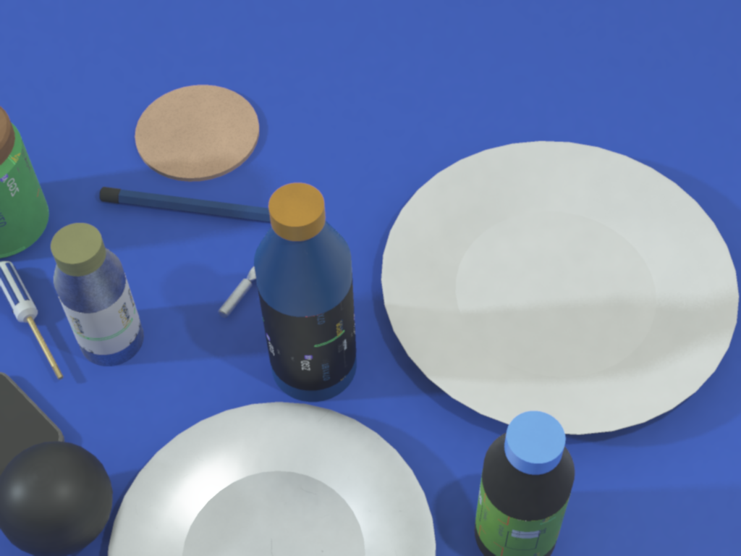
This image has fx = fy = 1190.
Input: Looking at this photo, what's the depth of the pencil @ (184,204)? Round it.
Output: approximately 33 inches
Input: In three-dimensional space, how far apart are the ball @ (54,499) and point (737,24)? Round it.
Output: approximately 25 inches
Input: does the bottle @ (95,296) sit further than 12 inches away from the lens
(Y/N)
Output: Y
